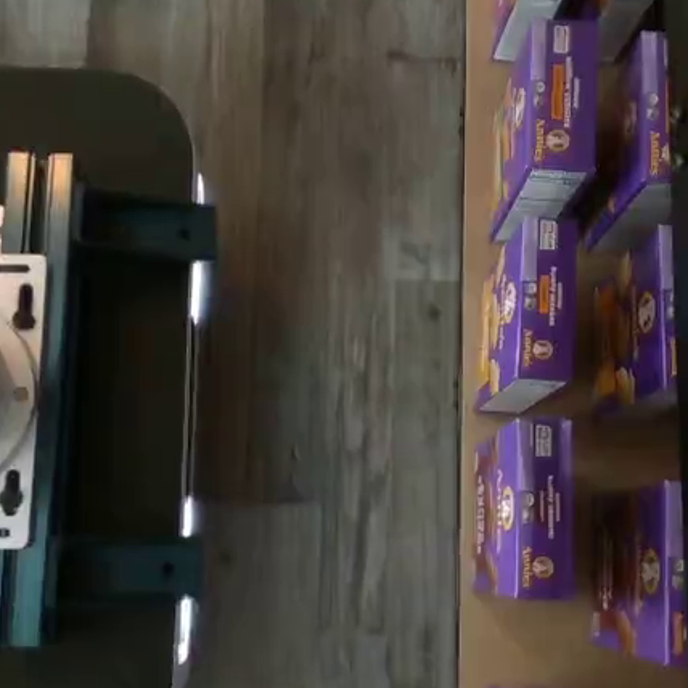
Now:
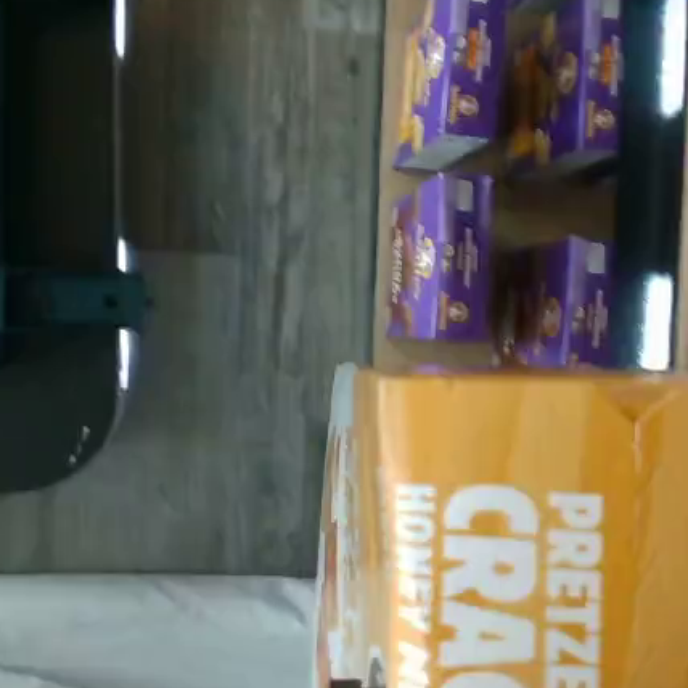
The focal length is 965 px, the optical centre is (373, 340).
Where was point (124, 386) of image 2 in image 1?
[182, 660]
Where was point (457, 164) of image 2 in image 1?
[536, 407]
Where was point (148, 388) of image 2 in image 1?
[221, 652]
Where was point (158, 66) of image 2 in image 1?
[242, 322]
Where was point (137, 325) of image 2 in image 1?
[197, 593]
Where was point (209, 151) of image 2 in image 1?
[290, 401]
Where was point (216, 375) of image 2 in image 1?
[295, 635]
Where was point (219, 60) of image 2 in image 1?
[300, 313]
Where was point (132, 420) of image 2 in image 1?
[207, 687]
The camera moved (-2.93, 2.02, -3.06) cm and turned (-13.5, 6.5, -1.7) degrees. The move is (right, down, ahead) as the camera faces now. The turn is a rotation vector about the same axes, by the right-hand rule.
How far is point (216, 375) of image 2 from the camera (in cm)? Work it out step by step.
Match in image 1: (295, 635)
Lens distortion: small
With the camera's turn undone = (295, 635) rotated by (13.5, -6.5, 1.7) degrees = (183, 398)
Parallax in x = 183 - 216 = -33 px
Pixels from centre = 183 - 373 = -190 px
Depth = (focal length * move right - pixels from centre * move ahead) / parallax = (965 * (-2.93) - (-190) * (-3.06)) / (-33) = (-2827.45 - 581.4) / (-33) = -3408.85 / (-33) = 103.3 cm
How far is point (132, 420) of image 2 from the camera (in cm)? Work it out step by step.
Match in image 1: (207, 687)
Lens distortion: small
With the camera's turn undone = (207, 687) rotated by (13.5, -6.5, 1.7) degrees = (97, 445)
Parallax in x = 97 - 132 = -35 px
Pixels from centre = 97 - 373 = -276 px
Depth = (focal length * move right - pixels from centre * move ahead) / parallax = (965 * (-2.93) - (-276) * (-3.06)) / (-35) = (-2827.45 - 844.56) / (-35) = -3672.01 / (-35) = 104.9 cm
